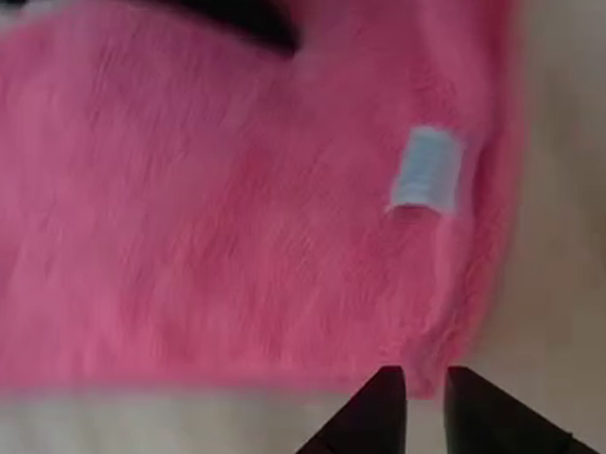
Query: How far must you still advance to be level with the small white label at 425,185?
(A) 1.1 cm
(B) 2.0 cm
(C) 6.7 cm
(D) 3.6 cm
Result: (C) 6.7 cm
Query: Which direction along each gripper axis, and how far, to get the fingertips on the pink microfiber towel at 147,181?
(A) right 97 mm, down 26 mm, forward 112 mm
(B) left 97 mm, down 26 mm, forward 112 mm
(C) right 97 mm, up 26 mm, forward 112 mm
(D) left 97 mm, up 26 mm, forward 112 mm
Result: (D) left 97 mm, up 26 mm, forward 112 mm
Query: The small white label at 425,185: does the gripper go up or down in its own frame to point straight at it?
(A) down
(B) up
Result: (B) up
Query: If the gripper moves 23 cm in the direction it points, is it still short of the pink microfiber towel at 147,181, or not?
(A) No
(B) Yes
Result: (A) No
